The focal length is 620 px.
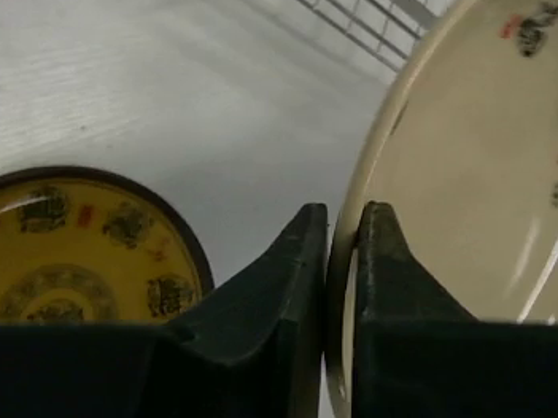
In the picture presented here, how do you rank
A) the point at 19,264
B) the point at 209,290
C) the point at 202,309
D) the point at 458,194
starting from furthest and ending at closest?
1. the point at 209,290
2. the point at 19,264
3. the point at 458,194
4. the point at 202,309

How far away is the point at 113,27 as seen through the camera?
1.100ft

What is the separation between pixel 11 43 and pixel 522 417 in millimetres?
323

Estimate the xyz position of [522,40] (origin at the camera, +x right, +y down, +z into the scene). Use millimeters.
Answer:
(70, -49, 170)

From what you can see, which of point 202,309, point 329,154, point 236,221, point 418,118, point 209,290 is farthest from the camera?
point 329,154

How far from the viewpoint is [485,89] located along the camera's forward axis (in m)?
0.17

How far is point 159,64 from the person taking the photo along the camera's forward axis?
1.146 ft

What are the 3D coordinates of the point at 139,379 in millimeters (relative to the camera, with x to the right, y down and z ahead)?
(-9, 11, 43)

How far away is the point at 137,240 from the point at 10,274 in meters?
0.06

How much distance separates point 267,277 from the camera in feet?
0.33

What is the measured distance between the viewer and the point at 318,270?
126mm

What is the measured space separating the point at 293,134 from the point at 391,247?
0.29 m

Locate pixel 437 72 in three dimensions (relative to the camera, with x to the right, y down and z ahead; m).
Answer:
(0.042, -0.036, 0.159)

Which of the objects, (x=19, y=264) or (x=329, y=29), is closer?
(x=19, y=264)

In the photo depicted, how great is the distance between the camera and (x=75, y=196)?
0.30 m

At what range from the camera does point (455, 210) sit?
18.7 centimetres

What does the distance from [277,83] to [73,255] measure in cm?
16.3

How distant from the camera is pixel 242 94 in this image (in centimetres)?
37.9

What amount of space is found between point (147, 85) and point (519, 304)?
22.8 cm

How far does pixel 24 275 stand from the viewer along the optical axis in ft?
0.96

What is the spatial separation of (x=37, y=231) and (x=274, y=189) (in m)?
0.14

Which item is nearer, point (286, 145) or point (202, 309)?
point (202, 309)

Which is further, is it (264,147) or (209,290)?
(264,147)
